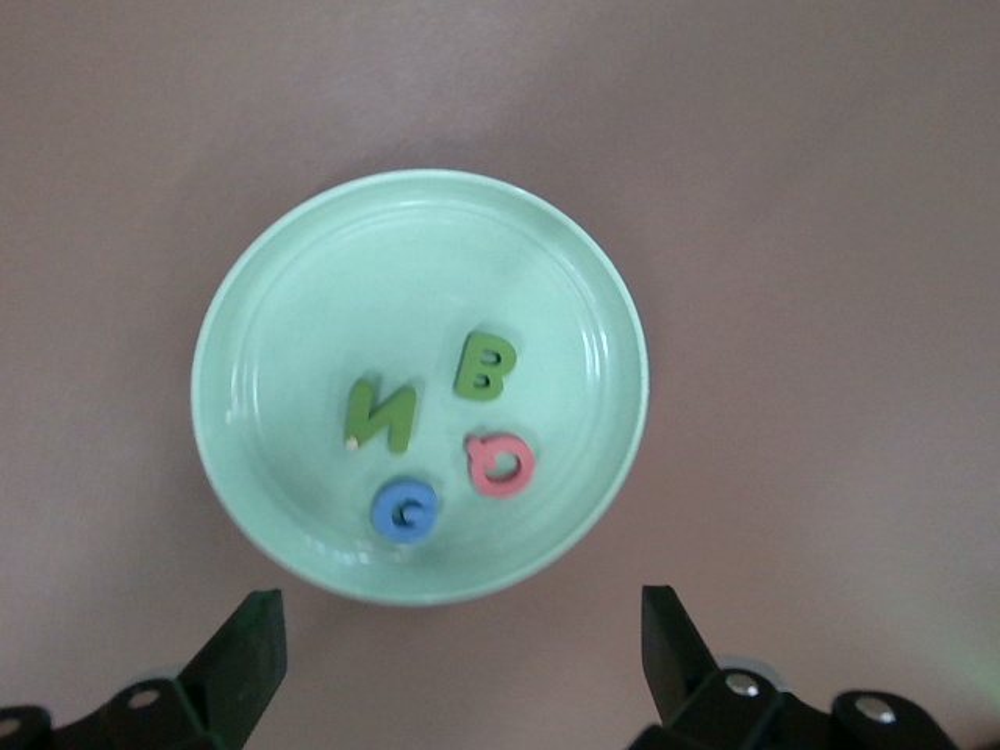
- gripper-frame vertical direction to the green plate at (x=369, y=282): Up.
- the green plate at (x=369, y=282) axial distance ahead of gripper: 11 centimetres.
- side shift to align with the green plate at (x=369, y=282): 5 centimetres left.
